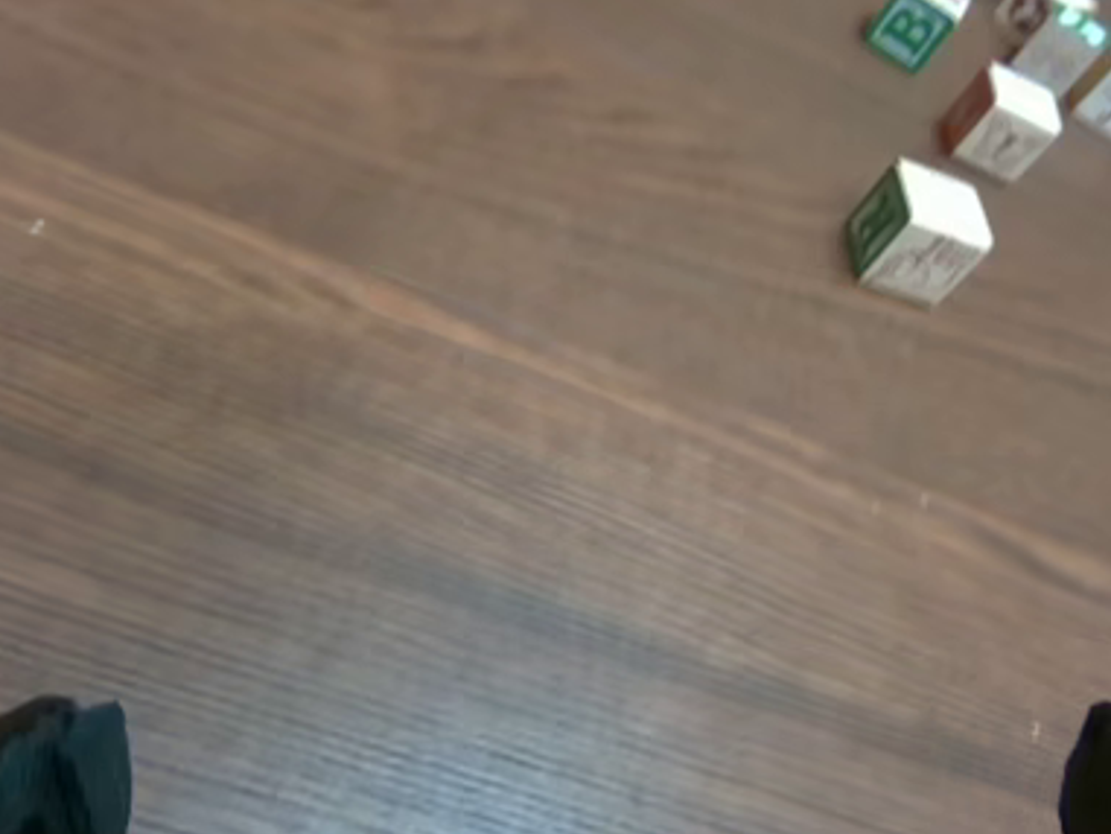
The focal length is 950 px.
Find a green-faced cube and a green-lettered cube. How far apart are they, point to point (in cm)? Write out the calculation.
Green-faced cube: pixel (917, 21), depth ≈ 40.9 cm
Green-lettered cube: pixel (917, 228), depth ≈ 29.3 cm
Gap across the image ≈ 12.2 cm
Depth gap = 40.9 - 29.3 = 11.6 cm
Straight-line distance = √(gap across the image² + depth gap²) = √(12.2² + 11.6²) = 16.8 cm
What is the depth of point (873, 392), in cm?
28.1
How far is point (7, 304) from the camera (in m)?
0.193
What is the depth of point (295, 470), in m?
0.196
